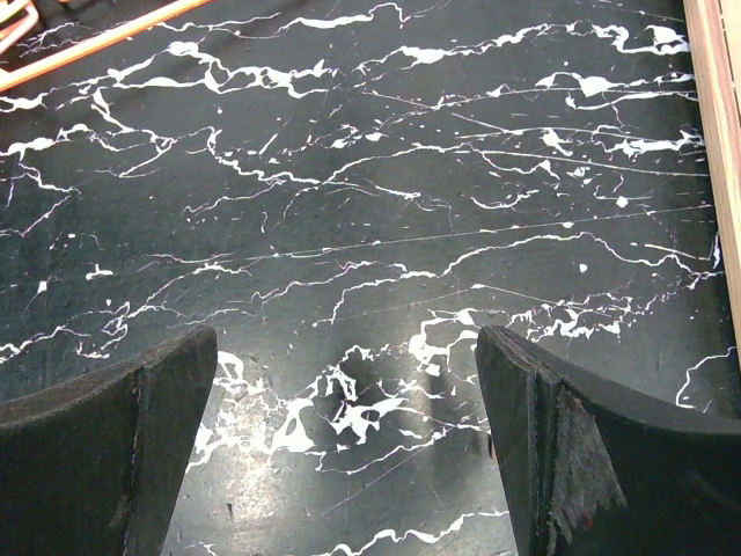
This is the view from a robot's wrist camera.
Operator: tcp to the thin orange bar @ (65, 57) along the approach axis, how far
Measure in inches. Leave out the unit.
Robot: 7.9
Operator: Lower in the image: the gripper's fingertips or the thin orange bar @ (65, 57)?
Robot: the gripper's fingertips
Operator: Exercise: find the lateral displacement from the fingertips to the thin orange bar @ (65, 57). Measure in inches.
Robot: 6.9 left
